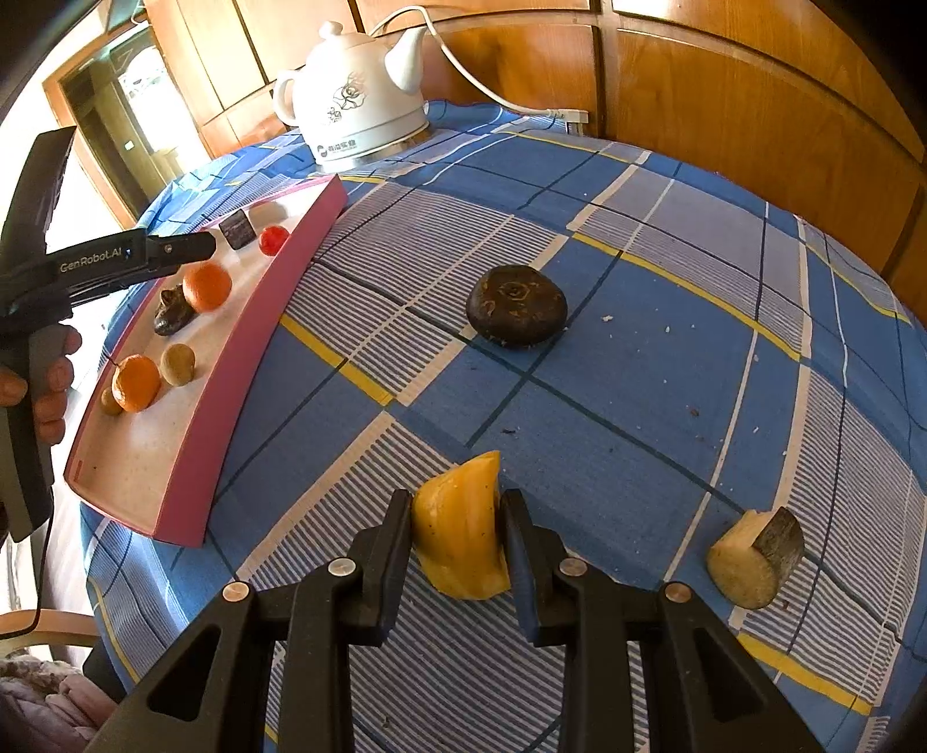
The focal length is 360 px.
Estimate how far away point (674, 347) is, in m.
0.151
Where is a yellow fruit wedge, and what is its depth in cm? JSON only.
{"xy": [462, 527], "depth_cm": 10.2}
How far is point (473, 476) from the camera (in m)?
0.110
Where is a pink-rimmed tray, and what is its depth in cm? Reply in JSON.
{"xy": [250, 347], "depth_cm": 17.2}
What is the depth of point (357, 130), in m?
0.285
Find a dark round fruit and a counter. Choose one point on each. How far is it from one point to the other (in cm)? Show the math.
Dark round fruit: at (517, 304), depth ≈ 14.9 cm
Counter: at (637, 405), depth ≈ 14.0 cm
Gap in the image plane ≈ 6.8 cm
Depth gap = 14.9 − 14.0 = 0.9 cm
Straight-line distance = √(gap in the image plane² + depth gap²) = √(6.8² + 0.9²) = 6.9 cm
